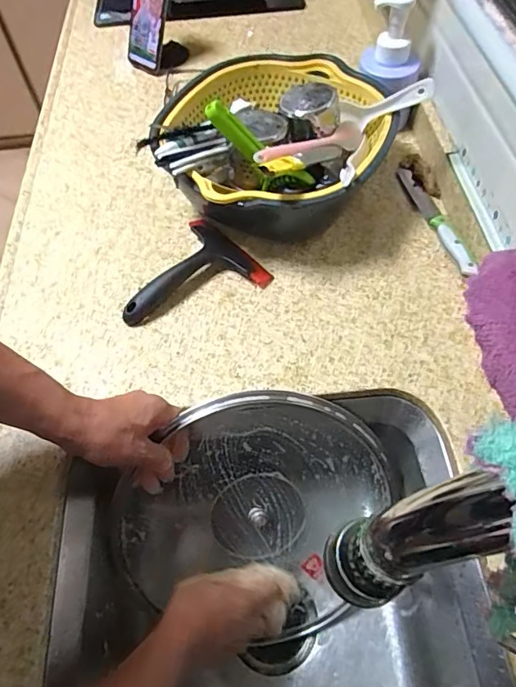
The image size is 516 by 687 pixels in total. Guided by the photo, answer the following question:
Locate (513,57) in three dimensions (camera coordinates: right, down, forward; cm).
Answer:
(27.4, -30.8, 51.9)

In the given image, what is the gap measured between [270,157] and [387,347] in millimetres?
240

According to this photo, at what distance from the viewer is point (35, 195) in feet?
2.272

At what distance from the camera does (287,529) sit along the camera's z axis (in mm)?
569

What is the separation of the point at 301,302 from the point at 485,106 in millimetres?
321

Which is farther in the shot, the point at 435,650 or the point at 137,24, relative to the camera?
the point at 137,24

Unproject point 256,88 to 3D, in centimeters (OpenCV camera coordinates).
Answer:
(-0.2, -36.1, 68.4)

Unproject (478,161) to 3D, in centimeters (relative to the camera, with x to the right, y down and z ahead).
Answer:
(26.6, -22.0, 58.4)

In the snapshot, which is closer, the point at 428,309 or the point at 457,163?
the point at 428,309

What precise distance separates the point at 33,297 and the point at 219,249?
23.7 centimetres

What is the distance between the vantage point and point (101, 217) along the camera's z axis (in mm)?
662

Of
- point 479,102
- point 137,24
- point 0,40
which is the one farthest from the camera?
point 0,40

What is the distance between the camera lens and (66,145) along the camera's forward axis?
75.4 cm

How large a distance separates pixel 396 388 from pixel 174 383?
0.237 meters

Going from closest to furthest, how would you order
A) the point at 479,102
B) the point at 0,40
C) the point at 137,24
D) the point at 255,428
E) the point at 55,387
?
the point at 55,387 < the point at 255,428 < the point at 479,102 < the point at 137,24 < the point at 0,40

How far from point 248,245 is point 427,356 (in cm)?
26.2

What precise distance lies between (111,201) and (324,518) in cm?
50.7

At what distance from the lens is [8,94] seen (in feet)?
5.836

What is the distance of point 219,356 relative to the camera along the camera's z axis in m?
0.538

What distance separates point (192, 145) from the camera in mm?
590

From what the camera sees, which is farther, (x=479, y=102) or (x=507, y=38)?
(x=479, y=102)

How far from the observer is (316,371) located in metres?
0.521

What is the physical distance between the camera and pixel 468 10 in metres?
0.584
